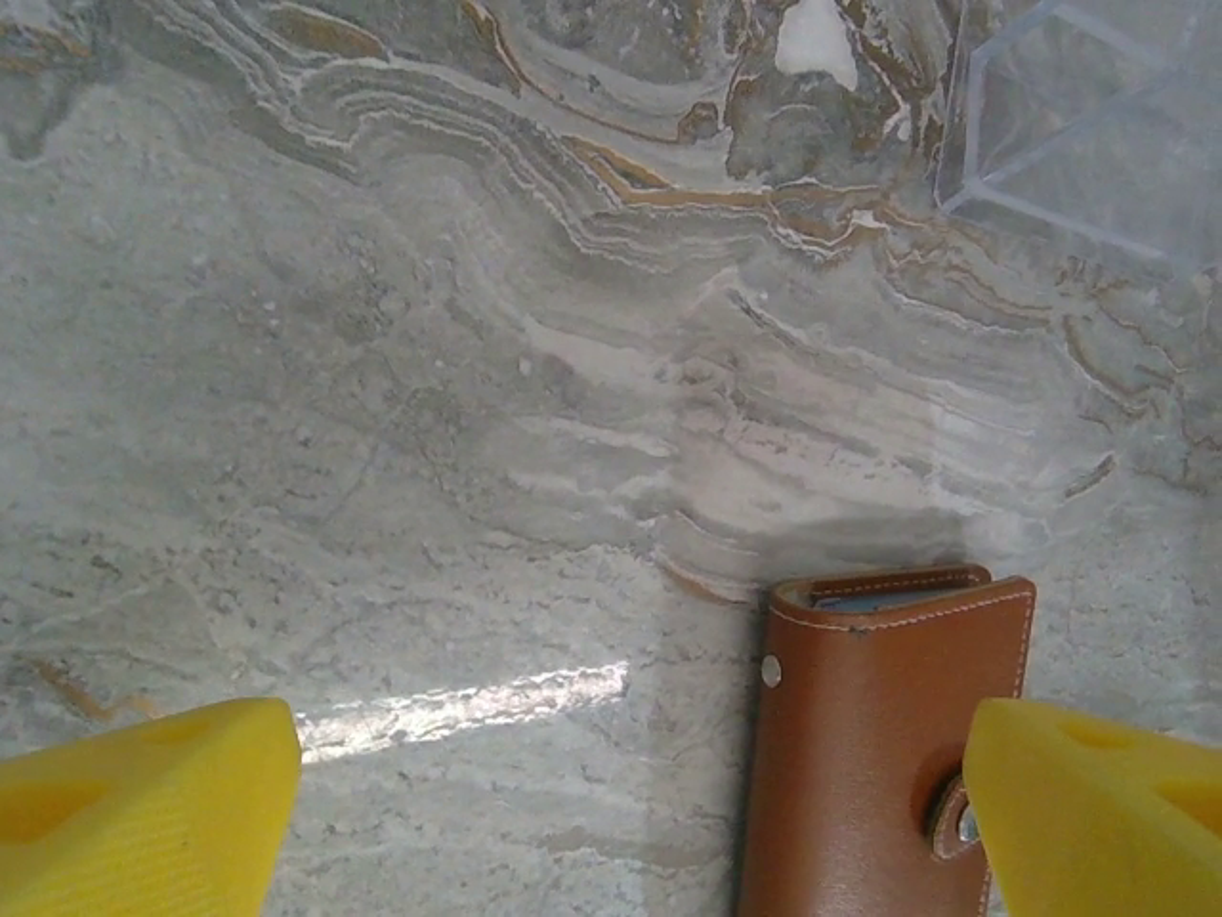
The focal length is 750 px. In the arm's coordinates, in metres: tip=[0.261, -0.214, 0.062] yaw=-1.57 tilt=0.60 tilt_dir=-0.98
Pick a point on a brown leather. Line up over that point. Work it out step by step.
Brown leather: at (854, 807)
Where the gripper would land: (498, 624)
Gap right in the image ≈ 0.070 m
Gap up in the image ≈ -0.047 m
Image right, in the arm's axes = (cos(yaw), sin(yaw)) = (cos(-1.57), sin(-1.57)) = (0.001, -1.000)
Image up, in the arm's axes = (-sin(yaw), cos(yaw)) = (1.000, 0.001)
Move = gap right × image right + gap up × image up = 0.070 × (0.001, -1.000) + (-0.047) × (1.000, 0.001) = (-0.047, -0.070) m
New position = tip + move = (0.261, -0.214) + (-0.047, -0.070) = (0.214, -0.284) m
Length of the move = √((-0.047)² + (-0.070)²) = 0.084 m
Lined up to begin with (within 0.02 m)? 0.084 ≥ 0.02, so no
